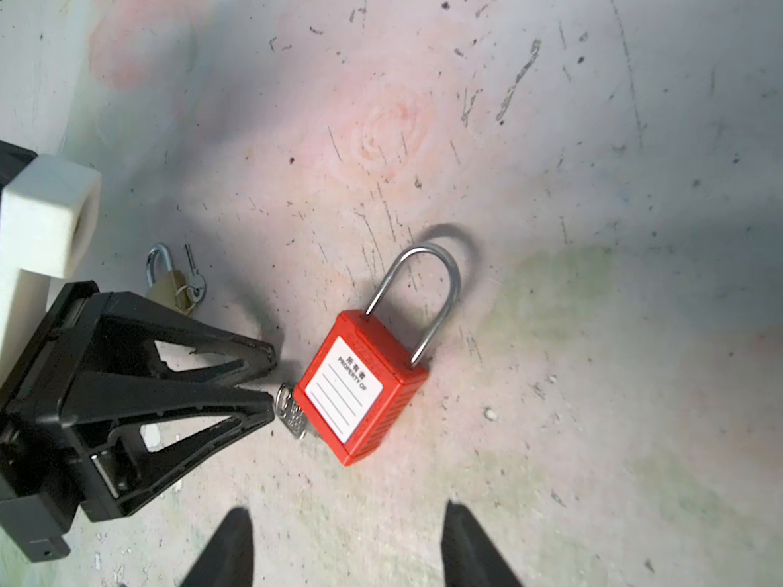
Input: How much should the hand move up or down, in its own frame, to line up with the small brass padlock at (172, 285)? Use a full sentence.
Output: The TCP, moving up or down in the gripper's frame to center on the small brass padlock at (172, 285), needs to go 4.3 centimetres down.
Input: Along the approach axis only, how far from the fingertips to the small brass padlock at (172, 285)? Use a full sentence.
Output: Moving straight along its axis, the tool tip reaches the level of the small brass padlock at (172, 285) after 18.2 centimetres.
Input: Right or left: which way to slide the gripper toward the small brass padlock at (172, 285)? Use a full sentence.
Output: Relative to the gripper, the small brass padlock at (172, 285) is on the left.
